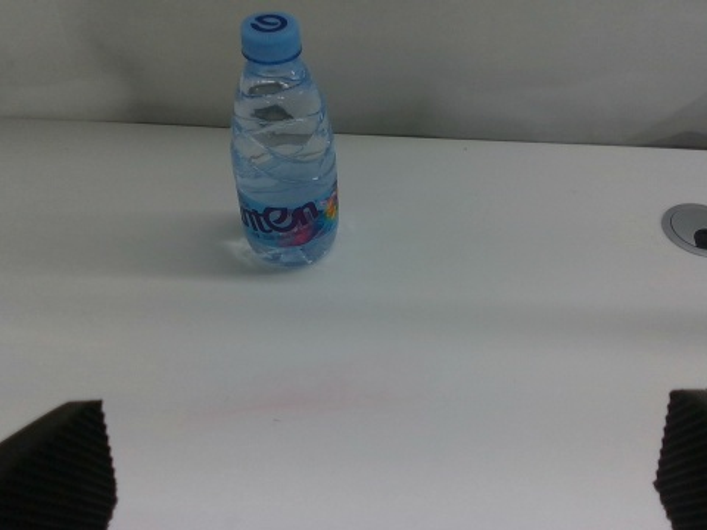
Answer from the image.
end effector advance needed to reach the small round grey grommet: 369 millimetres
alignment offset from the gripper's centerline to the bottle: 55 millimetres to the left; 14 millimetres up
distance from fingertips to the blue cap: 286 millimetres
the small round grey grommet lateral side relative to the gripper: right
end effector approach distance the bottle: 289 millimetres
